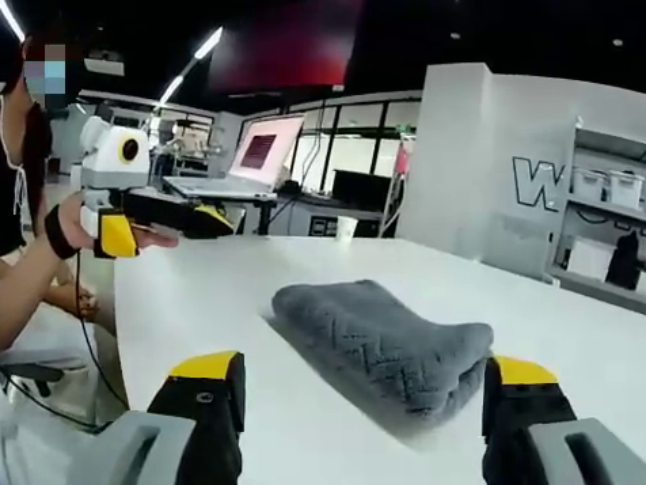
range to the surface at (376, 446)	0.181 m
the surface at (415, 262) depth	0.873 m
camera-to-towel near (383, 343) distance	0.248 m
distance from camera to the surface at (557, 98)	1.820 m
